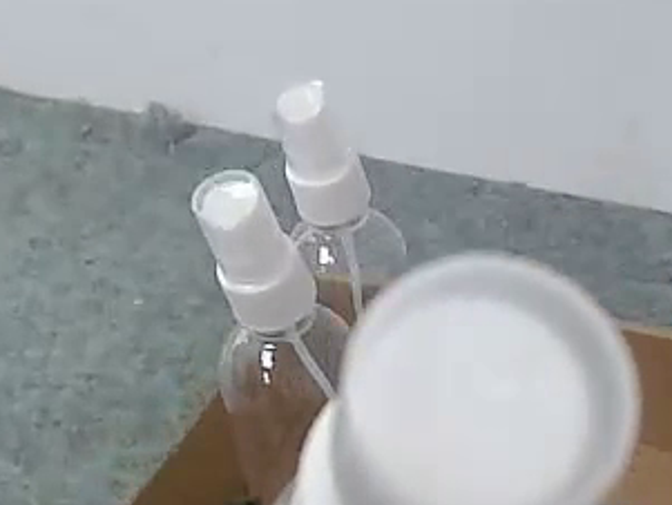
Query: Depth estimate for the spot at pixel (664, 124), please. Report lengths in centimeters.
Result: 45.1 centimeters
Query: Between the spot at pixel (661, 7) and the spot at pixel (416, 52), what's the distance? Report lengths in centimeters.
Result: 12.3 centimeters
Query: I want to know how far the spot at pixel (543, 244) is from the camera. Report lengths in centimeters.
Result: 46.5 centimeters
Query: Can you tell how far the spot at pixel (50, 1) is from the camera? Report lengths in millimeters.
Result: 606 millimeters
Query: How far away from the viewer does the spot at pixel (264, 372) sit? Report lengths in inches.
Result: 11.2 inches
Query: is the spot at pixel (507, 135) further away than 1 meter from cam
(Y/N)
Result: N
